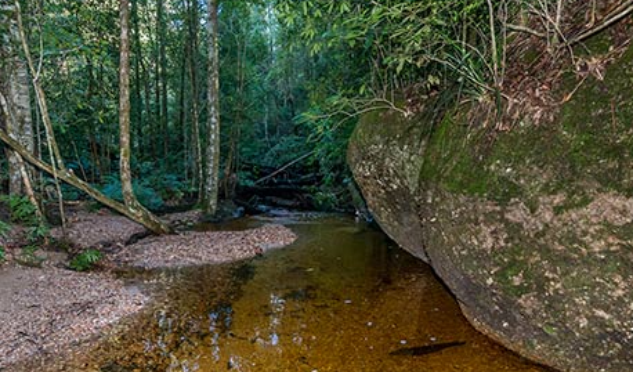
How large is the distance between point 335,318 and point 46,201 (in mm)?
7747

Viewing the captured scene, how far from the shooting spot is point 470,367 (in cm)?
433

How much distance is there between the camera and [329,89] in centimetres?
1152

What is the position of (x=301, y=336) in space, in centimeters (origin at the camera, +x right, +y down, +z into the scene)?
(-18, 191, 511)

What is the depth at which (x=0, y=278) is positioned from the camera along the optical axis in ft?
20.1

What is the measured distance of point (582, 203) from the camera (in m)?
3.97

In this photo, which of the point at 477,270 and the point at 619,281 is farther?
the point at 477,270

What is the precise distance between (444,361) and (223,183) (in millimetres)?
13382

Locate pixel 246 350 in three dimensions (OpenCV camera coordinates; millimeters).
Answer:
(-816, 1933, 4738)

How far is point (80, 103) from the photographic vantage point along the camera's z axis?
33.6ft

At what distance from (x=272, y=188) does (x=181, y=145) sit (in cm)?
627

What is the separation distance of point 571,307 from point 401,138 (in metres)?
4.06

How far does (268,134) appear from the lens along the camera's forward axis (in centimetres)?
2882

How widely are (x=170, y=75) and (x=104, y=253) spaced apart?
1494 centimetres

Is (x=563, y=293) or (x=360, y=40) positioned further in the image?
(x=360, y=40)

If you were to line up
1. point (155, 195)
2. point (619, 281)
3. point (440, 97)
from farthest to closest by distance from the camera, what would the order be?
point (155, 195) > point (440, 97) > point (619, 281)

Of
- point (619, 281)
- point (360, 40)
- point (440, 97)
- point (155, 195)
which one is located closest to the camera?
point (619, 281)

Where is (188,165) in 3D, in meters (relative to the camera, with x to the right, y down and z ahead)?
(-5.56, -0.87, 17.96)

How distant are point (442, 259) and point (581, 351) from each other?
6.04ft

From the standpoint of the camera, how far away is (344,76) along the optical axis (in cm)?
1114

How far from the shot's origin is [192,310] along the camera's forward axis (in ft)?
19.2

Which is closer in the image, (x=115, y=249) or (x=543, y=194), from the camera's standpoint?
(x=543, y=194)

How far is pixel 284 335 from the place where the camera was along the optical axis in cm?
513
